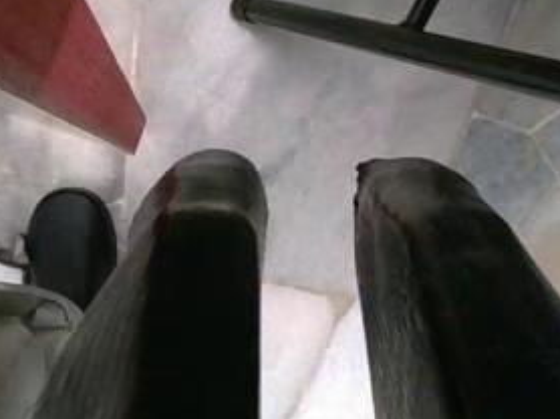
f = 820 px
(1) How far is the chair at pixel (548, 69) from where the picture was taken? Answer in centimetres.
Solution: Roughly 35.6 centimetres
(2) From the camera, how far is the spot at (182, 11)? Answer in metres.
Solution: Roughly 0.633 metres
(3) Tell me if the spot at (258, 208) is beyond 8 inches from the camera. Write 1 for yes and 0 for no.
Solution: 0
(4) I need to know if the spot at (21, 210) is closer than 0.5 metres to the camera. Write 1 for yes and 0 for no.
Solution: 0
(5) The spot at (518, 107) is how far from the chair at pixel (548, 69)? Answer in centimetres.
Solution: Roughly 32.1 centimetres
